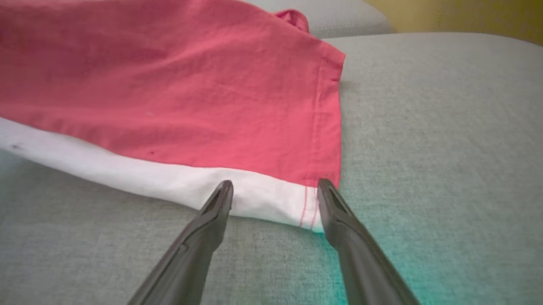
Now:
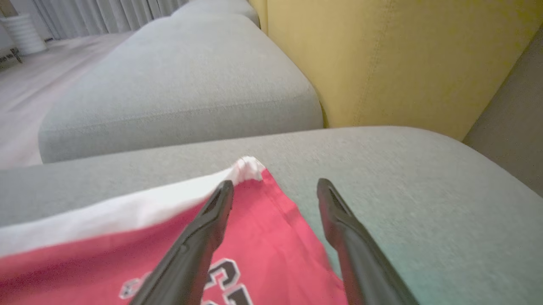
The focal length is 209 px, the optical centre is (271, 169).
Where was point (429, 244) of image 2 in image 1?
[491, 58]
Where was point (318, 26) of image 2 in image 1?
out of view
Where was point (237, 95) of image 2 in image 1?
[327, 22]
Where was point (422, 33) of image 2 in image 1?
out of view
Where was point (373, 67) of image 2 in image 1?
out of view
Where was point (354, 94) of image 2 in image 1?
[430, 18]
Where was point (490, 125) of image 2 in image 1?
out of view
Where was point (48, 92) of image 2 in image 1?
hidden
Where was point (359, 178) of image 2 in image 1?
[442, 40]
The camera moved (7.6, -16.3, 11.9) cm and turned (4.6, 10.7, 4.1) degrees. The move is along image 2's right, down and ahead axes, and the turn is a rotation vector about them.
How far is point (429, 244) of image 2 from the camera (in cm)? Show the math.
Match in image 1: (491, 58)
Lens distortion: too large to triangulate
Depth ≈ 13.7 cm
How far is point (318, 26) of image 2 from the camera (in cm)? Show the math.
Match in image 1: out of view, so can't triangulate
Depth ≈ 44.7 cm
